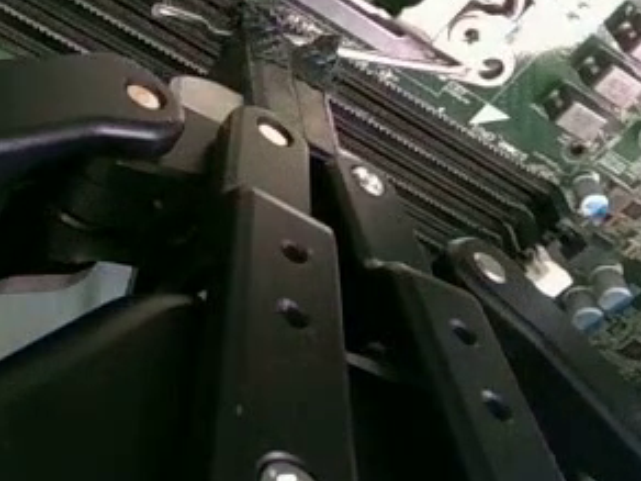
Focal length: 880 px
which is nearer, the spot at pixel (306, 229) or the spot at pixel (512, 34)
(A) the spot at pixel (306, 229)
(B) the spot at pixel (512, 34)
A
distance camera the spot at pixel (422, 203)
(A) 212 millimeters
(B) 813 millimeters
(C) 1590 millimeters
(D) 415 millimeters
A
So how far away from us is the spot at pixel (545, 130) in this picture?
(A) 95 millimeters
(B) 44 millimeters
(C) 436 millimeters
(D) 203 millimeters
D
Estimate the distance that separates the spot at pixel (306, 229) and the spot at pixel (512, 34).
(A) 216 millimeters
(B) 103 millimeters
B
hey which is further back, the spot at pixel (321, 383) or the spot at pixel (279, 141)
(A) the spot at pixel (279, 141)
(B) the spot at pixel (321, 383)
A
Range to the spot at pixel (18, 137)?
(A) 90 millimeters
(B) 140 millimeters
A
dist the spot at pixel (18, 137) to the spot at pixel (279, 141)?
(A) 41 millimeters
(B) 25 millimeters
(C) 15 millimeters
A
